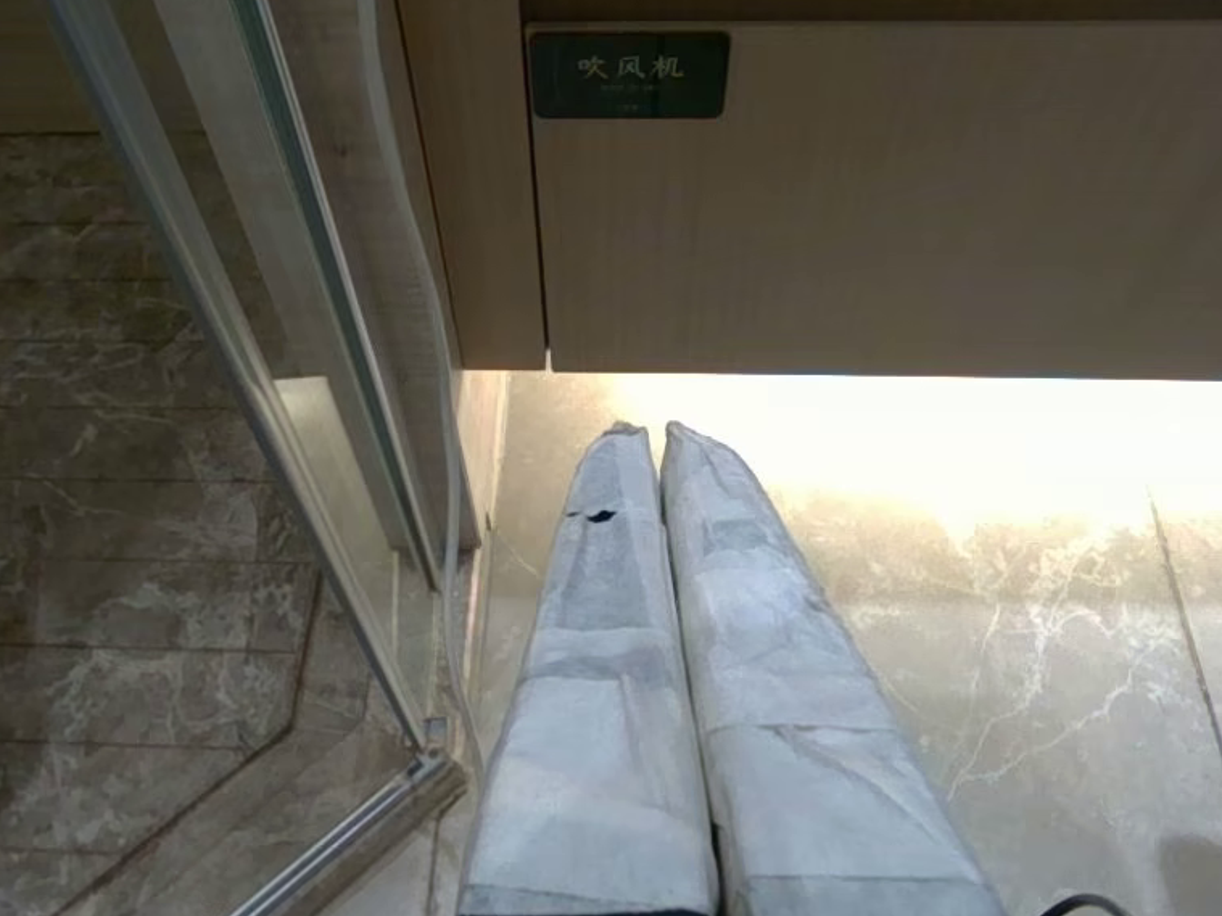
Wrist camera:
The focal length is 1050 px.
Prompt: Jaw opening for the black label?
Response: 4.1 cm

Prompt: What is the longest measurement of the black label?
Response: 9.5 cm

